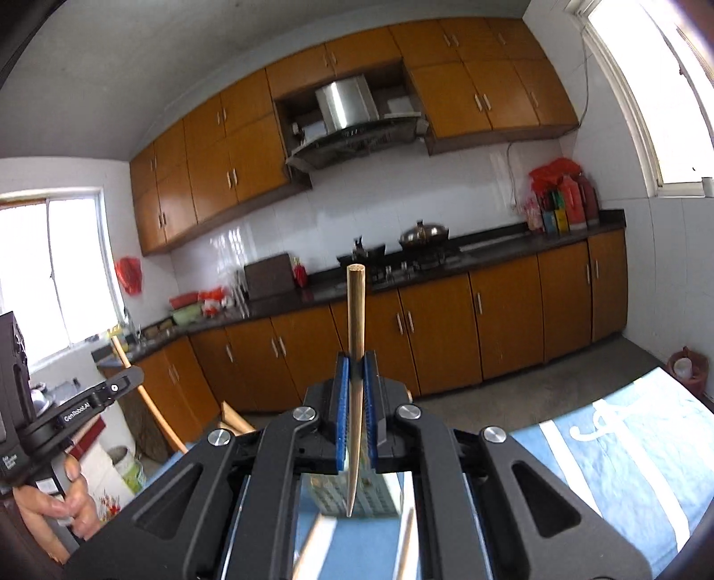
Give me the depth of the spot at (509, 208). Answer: The camera is 1.694m from the spot at (509, 208).
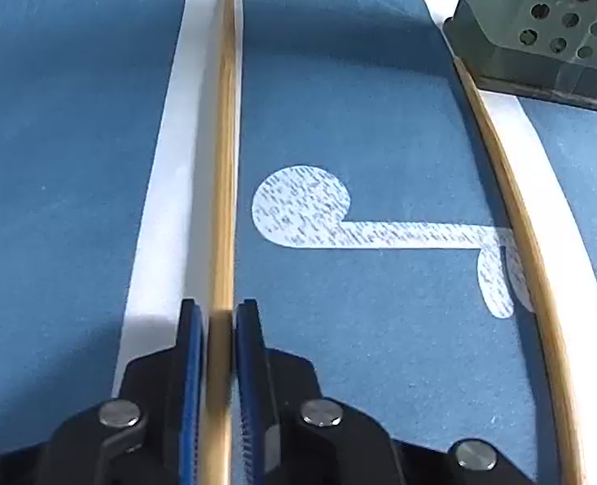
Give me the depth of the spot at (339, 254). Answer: The camera is 0.150m from the spot at (339, 254).
